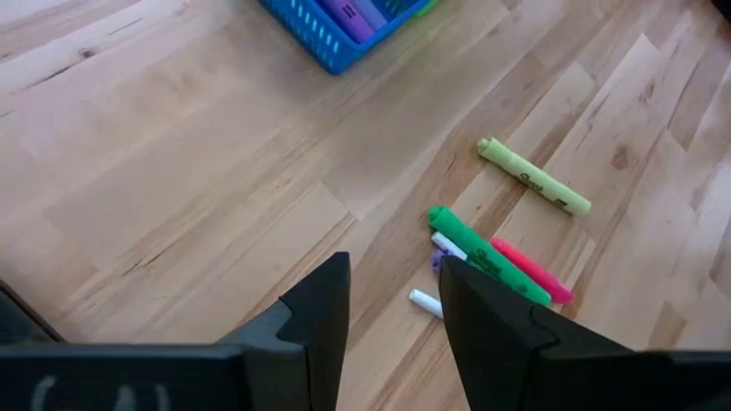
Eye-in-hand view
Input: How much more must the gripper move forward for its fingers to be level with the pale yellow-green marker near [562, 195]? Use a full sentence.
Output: Moving straight along its axis, the tool tip reaches the level of the pale yellow-green marker near [562, 195] after 8.7 in.
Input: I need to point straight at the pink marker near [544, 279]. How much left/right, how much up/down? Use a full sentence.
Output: In the plane normal to the approach direction, the tool must move to align with the pink marker near [544, 279] by 5.4 in to the right and 4.2 in down.
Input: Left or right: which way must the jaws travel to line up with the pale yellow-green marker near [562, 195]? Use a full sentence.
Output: With the gripper as reference, the pale yellow-green marker near [562, 195] sits to the right.
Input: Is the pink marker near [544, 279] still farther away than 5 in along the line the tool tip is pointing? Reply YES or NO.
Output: YES
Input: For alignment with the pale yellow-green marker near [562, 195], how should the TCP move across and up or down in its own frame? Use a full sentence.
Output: Aligning the claw with the pale yellow-green marker near [562, 195] in the end effector's frame takes 6.5 in to the right and 1.8 in down.
